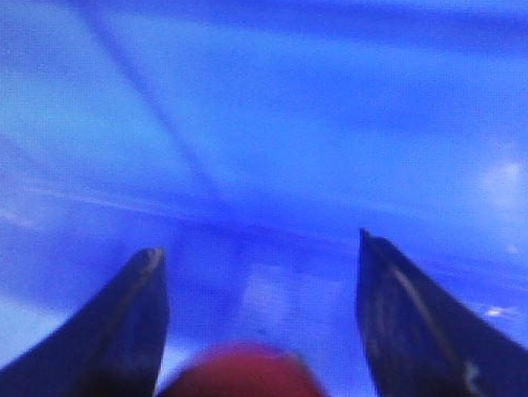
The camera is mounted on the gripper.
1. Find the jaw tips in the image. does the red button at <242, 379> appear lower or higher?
lower
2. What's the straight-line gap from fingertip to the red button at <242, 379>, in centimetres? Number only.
2.0
